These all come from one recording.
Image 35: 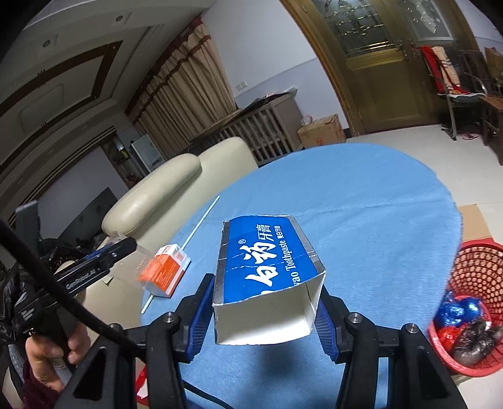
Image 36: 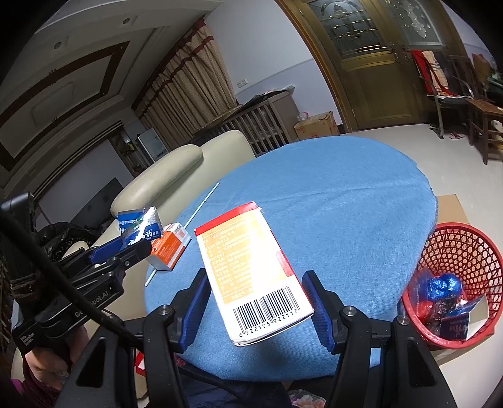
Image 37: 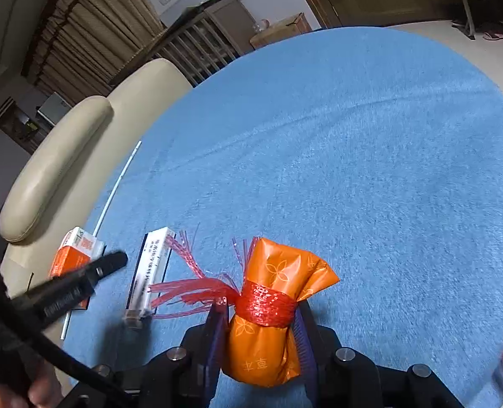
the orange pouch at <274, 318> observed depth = 0.10 metres.
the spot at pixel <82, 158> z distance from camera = 0.64 metres.
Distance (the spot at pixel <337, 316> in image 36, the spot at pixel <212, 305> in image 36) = 0.30 metres.
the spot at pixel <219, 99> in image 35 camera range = 2.91 metres.
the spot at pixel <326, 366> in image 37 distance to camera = 0.07 metres.
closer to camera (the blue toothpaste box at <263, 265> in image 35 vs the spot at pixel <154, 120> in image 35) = The blue toothpaste box at <263, 265> in image 35.
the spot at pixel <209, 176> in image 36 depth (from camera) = 0.95 metres.
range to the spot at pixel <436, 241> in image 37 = 0.14 metres.
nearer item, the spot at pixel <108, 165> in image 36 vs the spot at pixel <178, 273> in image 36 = The spot at pixel <178, 273> in image 36.
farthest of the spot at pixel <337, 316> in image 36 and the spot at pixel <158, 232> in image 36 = The spot at pixel <158, 232> in image 36.
